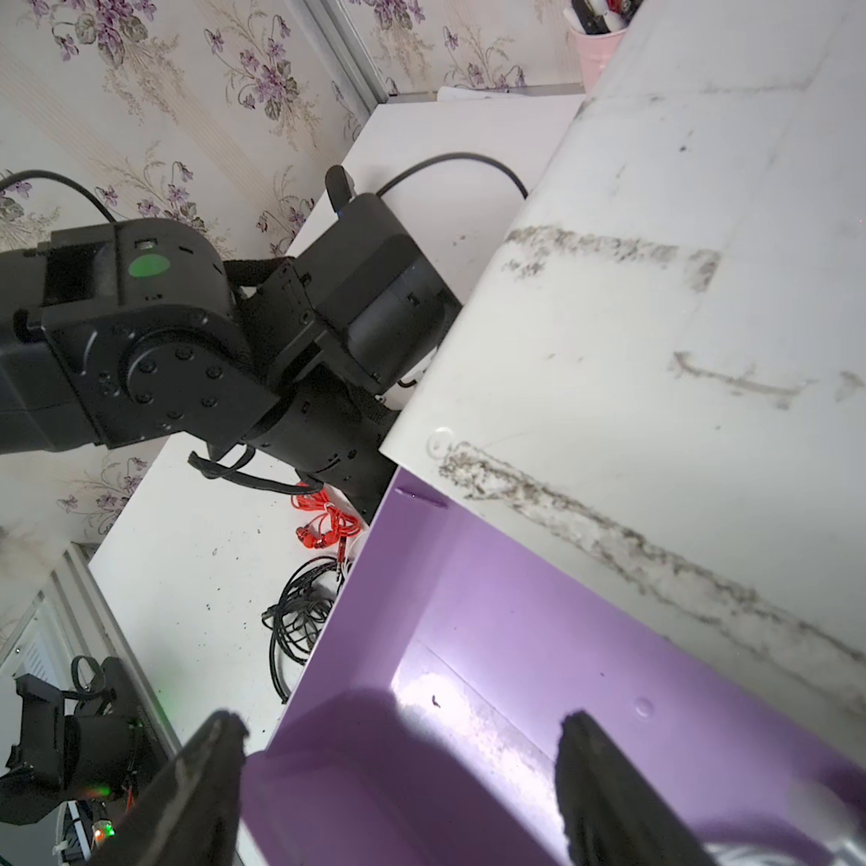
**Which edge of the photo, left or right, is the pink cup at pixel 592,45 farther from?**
left

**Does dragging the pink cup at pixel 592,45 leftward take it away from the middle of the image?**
no

